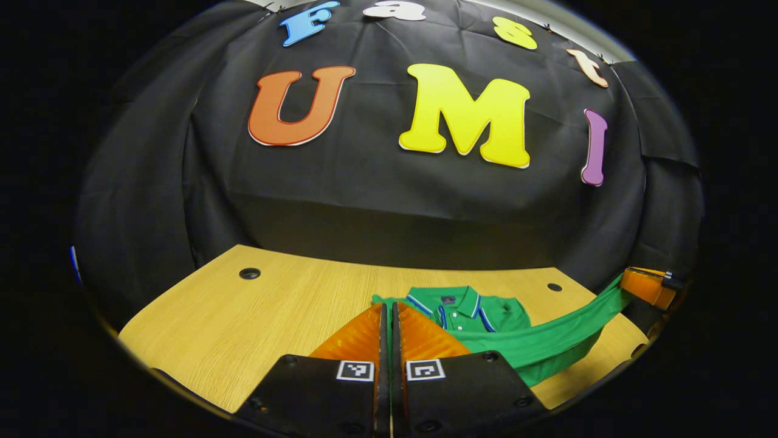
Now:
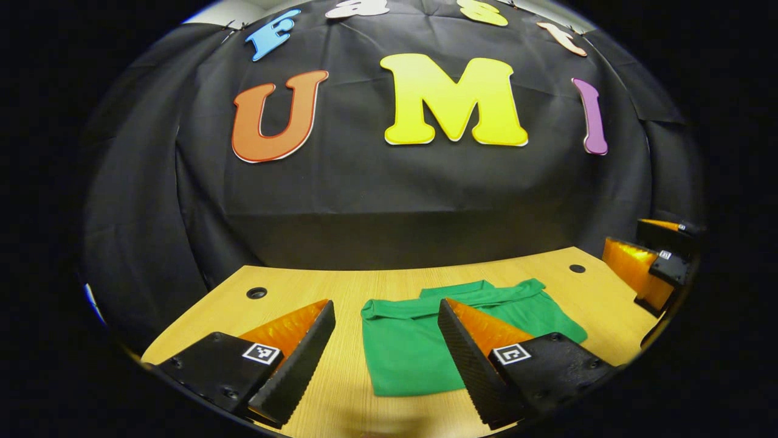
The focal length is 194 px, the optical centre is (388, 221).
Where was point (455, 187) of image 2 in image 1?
[455, 197]
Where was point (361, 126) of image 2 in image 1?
[378, 126]
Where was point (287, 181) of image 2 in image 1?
[297, 169]
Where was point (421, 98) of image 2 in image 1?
[439, 109]
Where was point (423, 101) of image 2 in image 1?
[440, 112]
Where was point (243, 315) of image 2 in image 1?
[235, 295]
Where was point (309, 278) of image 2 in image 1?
[302, 264]
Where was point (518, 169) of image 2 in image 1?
[515, 188]
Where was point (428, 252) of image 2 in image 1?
[419, 253]
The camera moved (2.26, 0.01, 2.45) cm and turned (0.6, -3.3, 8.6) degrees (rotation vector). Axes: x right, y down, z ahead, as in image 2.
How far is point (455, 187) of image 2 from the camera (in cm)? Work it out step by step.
Same point in image 1: (455, 197)
Lens distortion: small
Corrected for the turn = (455, 197) rotated by (-0.6, 3.3, -8.6) degrees = (463, 188)
Shift in x = 463 − 455 = 8 px, too small to triangulate
Depth by eye ≈ 37.3 cm
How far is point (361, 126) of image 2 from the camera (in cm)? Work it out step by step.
Same point in image 1: (378, 126)
Lens distortion: too large to triangulate
Depth by eye ≈ 35.0 cm
